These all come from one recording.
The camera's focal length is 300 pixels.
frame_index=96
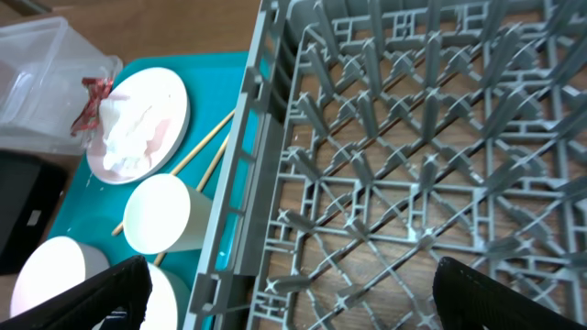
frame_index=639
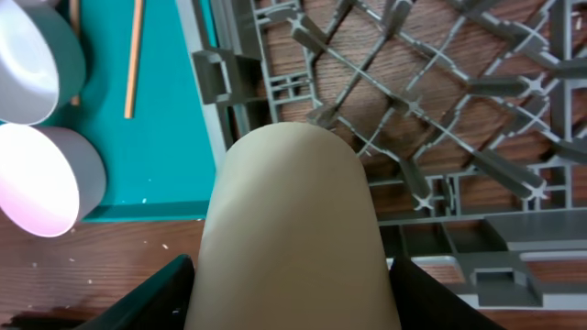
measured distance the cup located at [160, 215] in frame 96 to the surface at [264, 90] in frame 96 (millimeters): 161
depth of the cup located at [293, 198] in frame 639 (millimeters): 85
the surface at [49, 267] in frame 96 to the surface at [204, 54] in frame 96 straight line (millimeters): 353
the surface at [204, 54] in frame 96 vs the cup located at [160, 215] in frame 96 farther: surface at [204, 54] in frame 96
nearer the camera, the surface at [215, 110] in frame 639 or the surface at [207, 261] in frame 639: surface at [207, 261] in frame 639
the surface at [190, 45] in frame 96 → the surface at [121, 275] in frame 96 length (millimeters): 478
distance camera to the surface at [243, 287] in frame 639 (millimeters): 70
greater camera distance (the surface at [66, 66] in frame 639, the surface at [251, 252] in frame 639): surface at [66, 66] in frame 639
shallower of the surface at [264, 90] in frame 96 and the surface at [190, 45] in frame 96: surface at [264, 90] in frame 96
